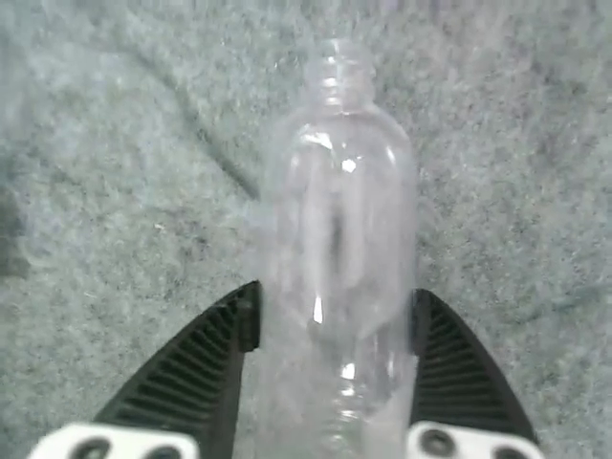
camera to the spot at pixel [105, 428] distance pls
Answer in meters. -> I'd estimate 0.076 meters.
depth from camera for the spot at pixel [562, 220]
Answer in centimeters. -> 17.7 centimeters or so.
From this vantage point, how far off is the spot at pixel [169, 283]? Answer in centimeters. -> 16.6 centimeters, roughly.
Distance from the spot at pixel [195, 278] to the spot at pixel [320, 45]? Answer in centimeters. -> It comes to 9.8 centimeters.
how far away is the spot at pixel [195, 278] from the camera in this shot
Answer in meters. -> I'd estimate 0.167 meters.
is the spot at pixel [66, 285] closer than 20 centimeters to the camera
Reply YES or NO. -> YES
